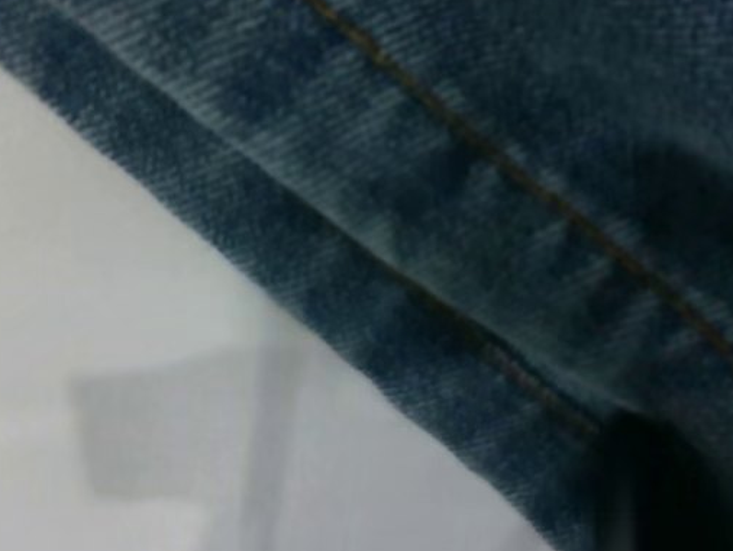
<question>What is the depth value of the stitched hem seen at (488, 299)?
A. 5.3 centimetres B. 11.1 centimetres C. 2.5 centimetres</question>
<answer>B</answer>
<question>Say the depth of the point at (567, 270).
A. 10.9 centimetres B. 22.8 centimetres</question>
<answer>A</answer>
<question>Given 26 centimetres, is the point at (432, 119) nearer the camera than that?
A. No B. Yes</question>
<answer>B</answer>
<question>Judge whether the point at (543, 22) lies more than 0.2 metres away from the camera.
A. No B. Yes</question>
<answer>A</answer>
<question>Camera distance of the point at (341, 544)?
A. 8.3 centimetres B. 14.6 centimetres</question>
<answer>B</answer>
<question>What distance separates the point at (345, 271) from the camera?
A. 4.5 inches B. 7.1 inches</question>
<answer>A</answer>
